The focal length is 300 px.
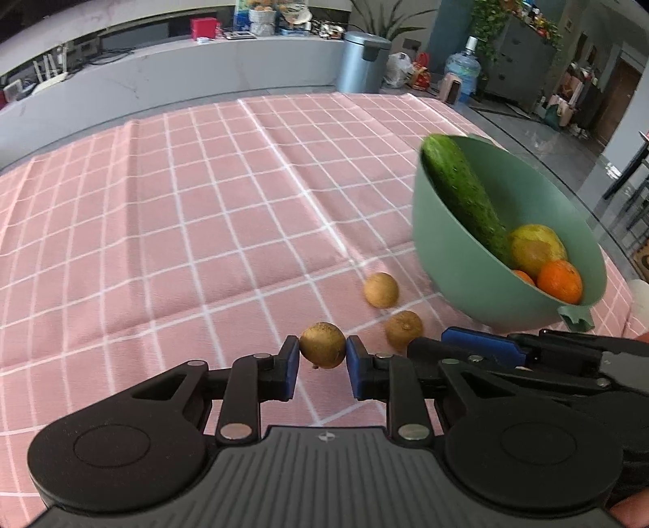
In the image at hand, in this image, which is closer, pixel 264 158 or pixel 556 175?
pixel 264 158

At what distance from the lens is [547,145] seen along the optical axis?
1975 millimetres

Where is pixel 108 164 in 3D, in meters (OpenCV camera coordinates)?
(-0.257, -0.125, 0.274)

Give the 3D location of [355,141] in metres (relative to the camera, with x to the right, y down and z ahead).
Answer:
(0.038, -0.166, 0.365)

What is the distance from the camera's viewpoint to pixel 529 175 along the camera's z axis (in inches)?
10.21

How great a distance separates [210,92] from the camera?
4.280 feet

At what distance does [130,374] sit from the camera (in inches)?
6.08

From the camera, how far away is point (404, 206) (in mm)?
297

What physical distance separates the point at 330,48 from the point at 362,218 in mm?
1642

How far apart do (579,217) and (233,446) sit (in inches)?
13.09

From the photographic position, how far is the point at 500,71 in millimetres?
1944

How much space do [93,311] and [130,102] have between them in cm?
149.7

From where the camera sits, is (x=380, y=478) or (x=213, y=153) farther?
(x=213, y=153)

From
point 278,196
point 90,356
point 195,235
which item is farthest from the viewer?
point 278,196

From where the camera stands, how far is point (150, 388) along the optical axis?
7.6 cm

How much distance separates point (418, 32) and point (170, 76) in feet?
6.023

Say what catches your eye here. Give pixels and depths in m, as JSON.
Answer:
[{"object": "green bowl", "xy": [458, 260], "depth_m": 0.176}]

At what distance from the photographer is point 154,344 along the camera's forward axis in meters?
0.171
